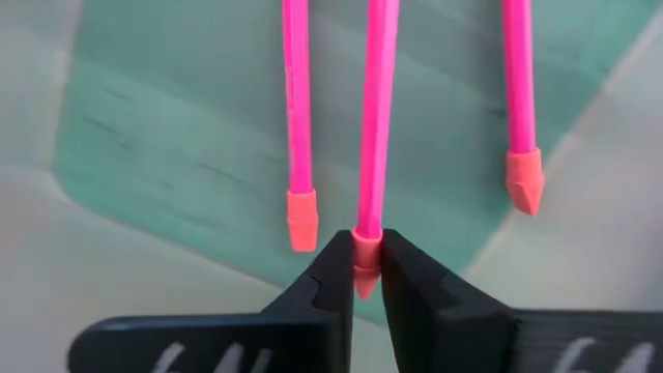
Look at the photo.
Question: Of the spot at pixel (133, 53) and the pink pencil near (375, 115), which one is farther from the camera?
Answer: spot at pixel (133, 53)

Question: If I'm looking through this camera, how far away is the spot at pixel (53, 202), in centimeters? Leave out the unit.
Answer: 13.2

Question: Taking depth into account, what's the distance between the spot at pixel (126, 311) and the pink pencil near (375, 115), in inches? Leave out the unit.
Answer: 5.6

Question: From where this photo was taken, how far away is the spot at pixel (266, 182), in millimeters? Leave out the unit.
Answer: 129

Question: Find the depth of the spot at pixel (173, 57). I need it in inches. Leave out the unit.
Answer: 4.5

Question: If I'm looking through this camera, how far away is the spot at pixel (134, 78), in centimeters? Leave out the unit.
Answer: 11.6

